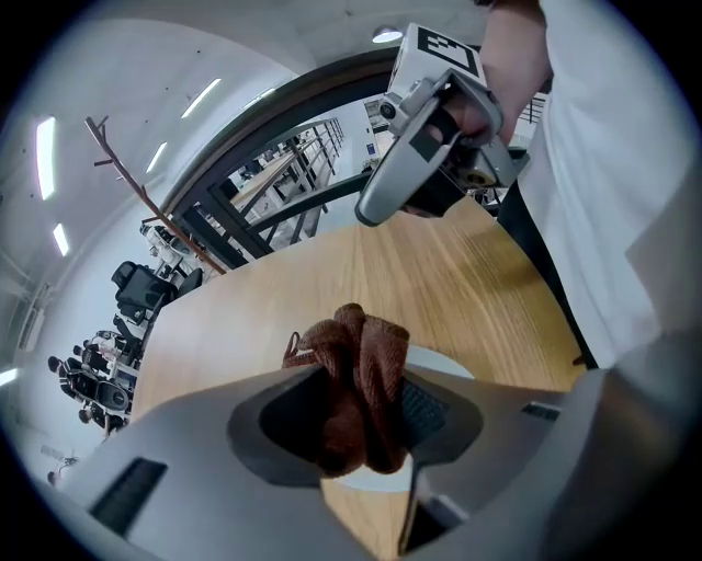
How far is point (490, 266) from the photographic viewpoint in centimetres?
17.9

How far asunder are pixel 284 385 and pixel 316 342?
0.112 feet

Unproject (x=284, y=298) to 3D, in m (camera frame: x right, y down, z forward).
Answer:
(-0.114, 0.030, 0.264)

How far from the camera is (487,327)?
14.7 centimetres

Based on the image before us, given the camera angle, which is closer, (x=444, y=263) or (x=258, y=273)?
(x=444, y=263)

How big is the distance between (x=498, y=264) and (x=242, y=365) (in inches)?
15.40

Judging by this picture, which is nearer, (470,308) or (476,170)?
(476,170)

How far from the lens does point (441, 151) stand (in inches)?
3.55

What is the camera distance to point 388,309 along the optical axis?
0.649ft

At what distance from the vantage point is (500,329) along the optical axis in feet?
0.46

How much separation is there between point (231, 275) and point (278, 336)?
0.28m

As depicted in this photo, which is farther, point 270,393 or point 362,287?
point 362,287

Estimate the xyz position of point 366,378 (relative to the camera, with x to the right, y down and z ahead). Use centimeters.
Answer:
(0.8, 5.5, 8.4)

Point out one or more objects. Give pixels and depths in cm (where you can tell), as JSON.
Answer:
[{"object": "white plate", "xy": [441, 359], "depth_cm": 14.5}, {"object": "brown cloth", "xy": [358, 367]}]

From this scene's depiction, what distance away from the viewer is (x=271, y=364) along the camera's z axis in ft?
0.65

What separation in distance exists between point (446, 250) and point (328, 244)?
8.05 inches

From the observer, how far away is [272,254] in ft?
1.18

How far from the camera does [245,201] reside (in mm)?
889
